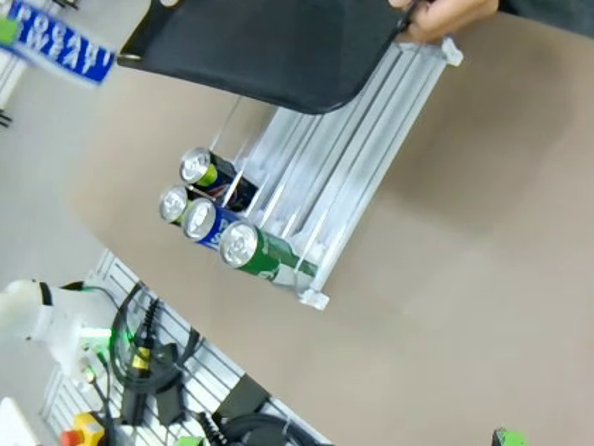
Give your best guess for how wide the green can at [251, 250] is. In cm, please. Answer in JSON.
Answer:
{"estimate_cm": 4.6}
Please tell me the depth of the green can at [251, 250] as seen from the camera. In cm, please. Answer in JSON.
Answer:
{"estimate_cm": 52.3}
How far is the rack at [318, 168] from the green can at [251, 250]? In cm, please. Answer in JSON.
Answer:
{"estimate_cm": 20.0}
